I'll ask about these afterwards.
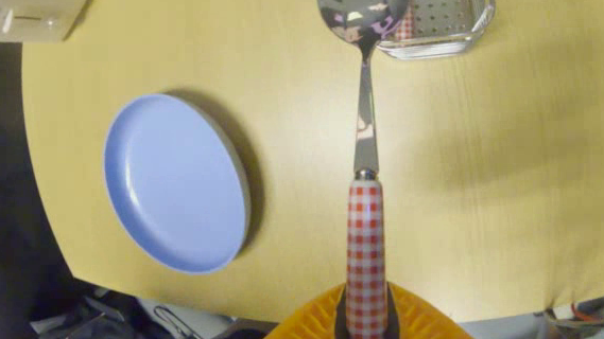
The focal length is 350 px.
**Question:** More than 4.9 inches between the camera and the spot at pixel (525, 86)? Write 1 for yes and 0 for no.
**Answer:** 1

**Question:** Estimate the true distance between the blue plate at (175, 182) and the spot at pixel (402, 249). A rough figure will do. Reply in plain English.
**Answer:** distance from the blue plate at (175, 182) to the spot at pixel (402, 249) is roughly 9 inches

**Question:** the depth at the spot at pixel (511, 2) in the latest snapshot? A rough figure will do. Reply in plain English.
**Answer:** The depth of the spot at pixel (511, 2) in the latest snapshot is 7 inches.

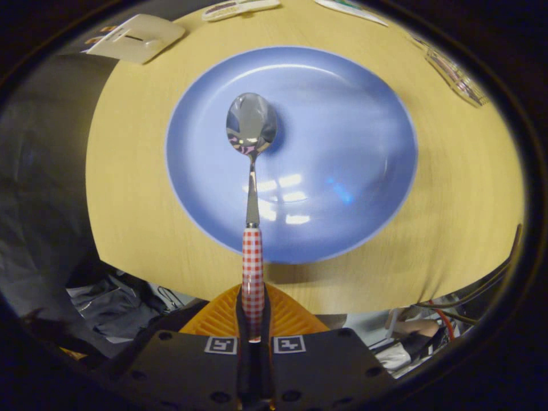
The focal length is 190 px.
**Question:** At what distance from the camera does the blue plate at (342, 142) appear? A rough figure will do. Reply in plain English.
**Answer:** The blue plate at (342, 142) is at a depth of 6 inches.

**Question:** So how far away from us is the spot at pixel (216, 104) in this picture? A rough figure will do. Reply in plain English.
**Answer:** Looking through the camera, the spot at pixel (216, 104) is about 6 inches away.

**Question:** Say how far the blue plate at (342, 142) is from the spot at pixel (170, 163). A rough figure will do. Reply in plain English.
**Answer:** distance from the blue plate at (342, 142) to the spot at pixel (170, 163) is roughly 6 inches

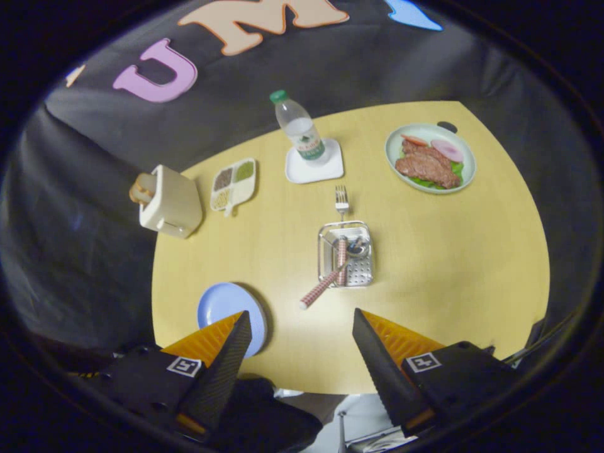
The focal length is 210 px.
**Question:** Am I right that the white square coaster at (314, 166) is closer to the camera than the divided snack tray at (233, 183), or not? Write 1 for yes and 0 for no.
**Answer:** 1

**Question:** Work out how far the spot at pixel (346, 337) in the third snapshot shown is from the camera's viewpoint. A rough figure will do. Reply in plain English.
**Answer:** The spot at pixel (346, 337) in the third snapshot shown is at a depth of 11 inches.

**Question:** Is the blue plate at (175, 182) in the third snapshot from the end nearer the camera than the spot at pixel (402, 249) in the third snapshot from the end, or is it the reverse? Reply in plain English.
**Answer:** The nearer to the camera, of the blue plate at (175, 182) in the third snapshot from the end and the spot at pixel (402, 249) in the third snapshot from the end, is the spot at pixel (402, 249) in the third snapshot from the end.

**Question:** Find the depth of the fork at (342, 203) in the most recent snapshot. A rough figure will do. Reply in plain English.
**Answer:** The distance from the camera to the fork at (342, 203) in the most recent snapshot is 13 inches.

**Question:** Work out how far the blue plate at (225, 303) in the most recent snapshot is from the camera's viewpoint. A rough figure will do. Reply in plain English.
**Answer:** Seen from the camera, the blue plate at (225, 303) in the most recent snapshot lies at a depth of 15 inches.

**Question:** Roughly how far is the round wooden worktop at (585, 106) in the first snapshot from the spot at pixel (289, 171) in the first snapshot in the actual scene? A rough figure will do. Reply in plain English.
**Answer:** The round wooden worktop at (585, 106) in the first snapshot and the spot at pixel (289, 171) in the first snapshot are 9 inches apart.

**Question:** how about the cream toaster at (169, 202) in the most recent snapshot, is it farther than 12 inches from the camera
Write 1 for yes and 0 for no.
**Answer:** 1

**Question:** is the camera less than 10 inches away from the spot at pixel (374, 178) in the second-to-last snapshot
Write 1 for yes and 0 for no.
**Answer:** 1

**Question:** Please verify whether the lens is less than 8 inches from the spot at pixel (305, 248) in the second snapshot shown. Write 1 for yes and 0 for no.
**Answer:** 1

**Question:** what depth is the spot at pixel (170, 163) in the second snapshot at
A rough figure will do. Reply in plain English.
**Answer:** The camera sees the spot at pixel (170, 163) in the second snapshot at a depth of 6 inches.

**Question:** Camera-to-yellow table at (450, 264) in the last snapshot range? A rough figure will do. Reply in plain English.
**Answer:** The distance from the camera to the yellow table at (450, 264) in the last snapshot is 10 inches.

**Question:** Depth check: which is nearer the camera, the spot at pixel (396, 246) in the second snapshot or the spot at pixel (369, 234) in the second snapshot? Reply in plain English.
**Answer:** Checking the spot at pixel (396, 246) in the second snapshot against the spot at pixel (369, 234) in the second snapshot, the one with less depth is the spot at pixel (369, 234) in the second snapshot.

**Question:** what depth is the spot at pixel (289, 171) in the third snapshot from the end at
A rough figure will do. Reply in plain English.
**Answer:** The spot at pixel (289, 171) in the third snapshot from the end lies at roughly 11 inches from the camera.

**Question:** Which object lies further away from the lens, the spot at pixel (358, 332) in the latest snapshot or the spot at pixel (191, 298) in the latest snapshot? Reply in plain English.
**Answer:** Measured from the camera, the farther of the spot at pixel (358, 332) in the latest snapshot and the spot at pixel (191, 298) in the latest snapshot is the spot at pixel (191, 298) in the latest snapshot.

